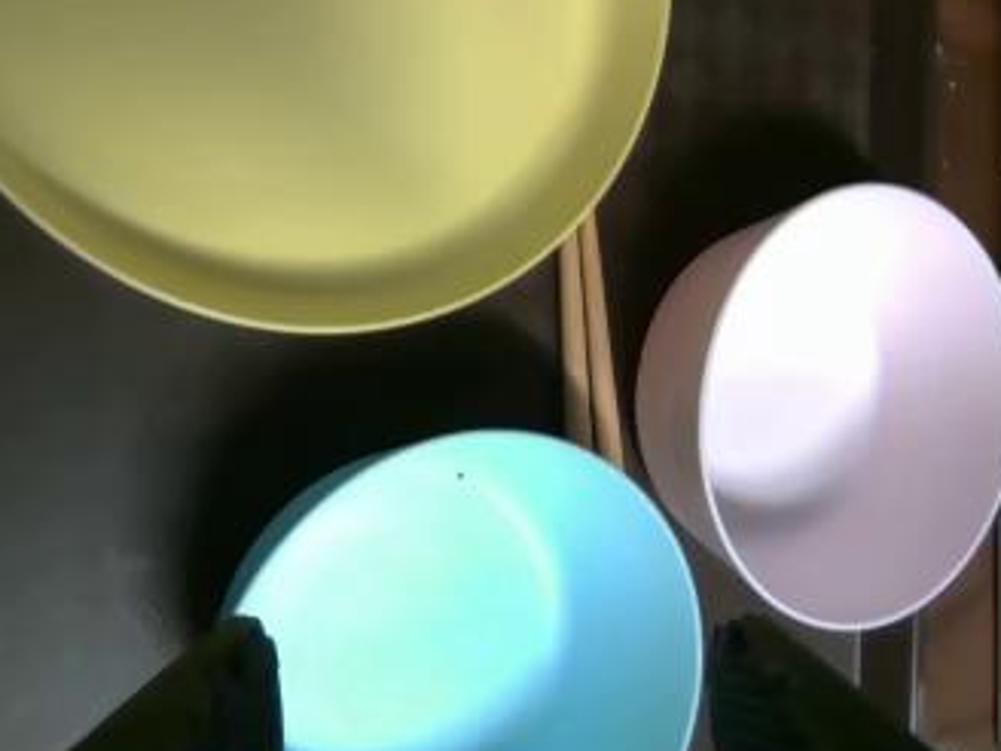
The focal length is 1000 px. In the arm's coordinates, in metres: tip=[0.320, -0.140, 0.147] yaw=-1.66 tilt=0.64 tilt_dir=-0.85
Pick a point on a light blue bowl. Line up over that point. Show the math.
Light blue bowl: at (462, 584)
Spot straight below the gripper: (181, 451)
Offset right in the picture ≈ 0.072 m
Offset up in the picture ≈ -0.039 m
Picture right, in the arm's axes = (cos(yaw), sin(yaw)) = (cos(-1.66), sin(-1.66)) = (-0.089, -0.996)
Picture up, in the arm's axes = (-sin(yaw), cos(yaw)) = (0.996, -0.089)
Move = offset right × picture right + offset up × picture up = 0.072 × (-0.089, -0.996) + (-0.039) × (0.996, -0.089) = (-0.045, -0.068) m
Target = tip + move = (0.320, -0.140) + (-0.045, -0.068) = (0.275, -0.208) m
Length of the move = √((-0.045)² + (-0.068)²) = 0.082 m
Lined up to begin with (within 0.02 m)? 0.082 ≥ 0.02, so no
